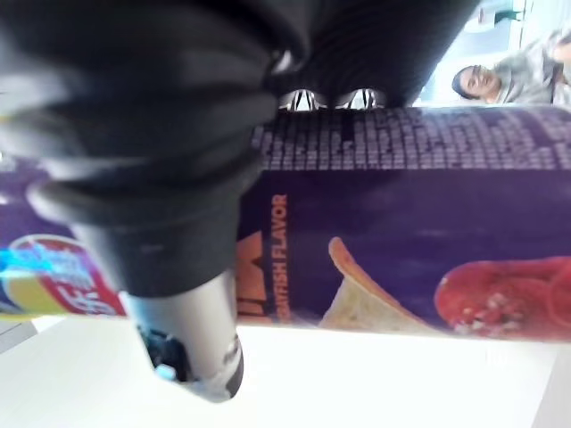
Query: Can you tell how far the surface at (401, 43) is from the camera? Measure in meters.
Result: 0.065 meters.
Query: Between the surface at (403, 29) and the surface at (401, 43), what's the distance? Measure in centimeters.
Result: 0.4 centimeters.
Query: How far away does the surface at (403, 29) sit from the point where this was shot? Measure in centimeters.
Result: 6.1 centimeters.
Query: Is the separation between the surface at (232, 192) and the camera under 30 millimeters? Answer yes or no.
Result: No.
